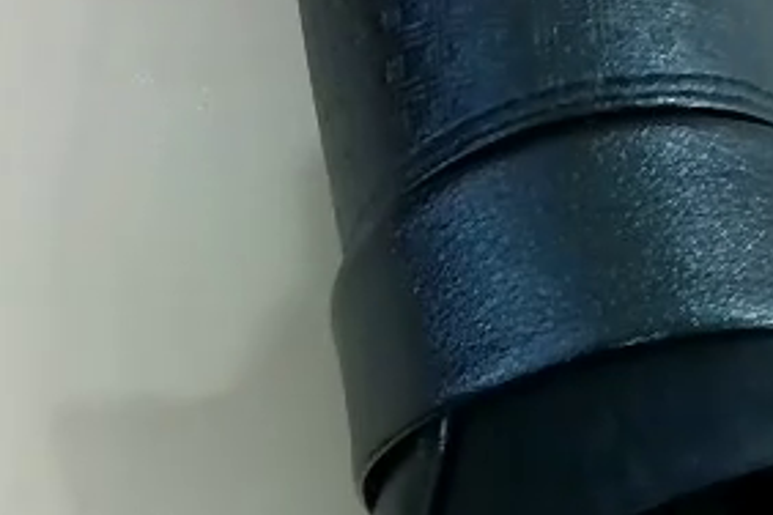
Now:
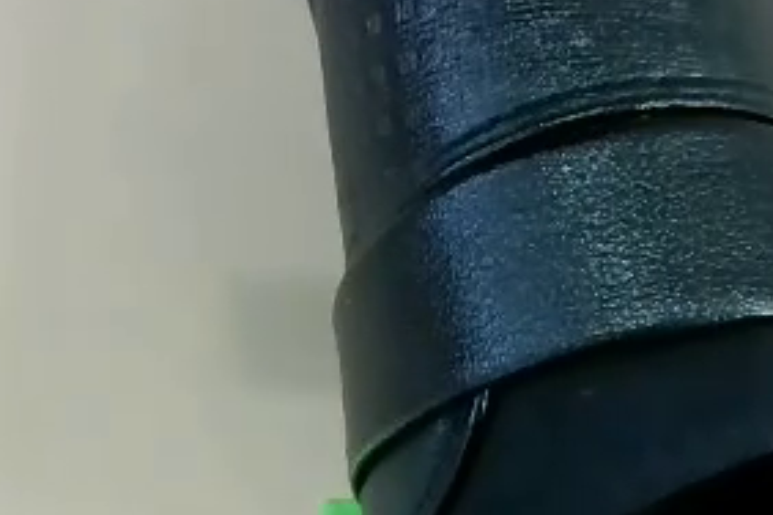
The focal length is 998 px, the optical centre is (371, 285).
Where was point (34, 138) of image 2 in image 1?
out of view
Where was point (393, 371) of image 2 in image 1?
on the gripper
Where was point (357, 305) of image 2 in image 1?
on the gripper
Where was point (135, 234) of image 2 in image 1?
out of view
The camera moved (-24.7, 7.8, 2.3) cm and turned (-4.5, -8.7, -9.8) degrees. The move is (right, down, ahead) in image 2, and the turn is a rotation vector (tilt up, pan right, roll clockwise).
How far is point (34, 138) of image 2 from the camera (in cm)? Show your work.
Same point in image 1: out of view, so can't triangulate
Depth ≈ 22.4 cm
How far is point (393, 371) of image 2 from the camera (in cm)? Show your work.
Same point in image 1: it moves with the camera, so can't triangulate
Depth ≈ 10.3 cm
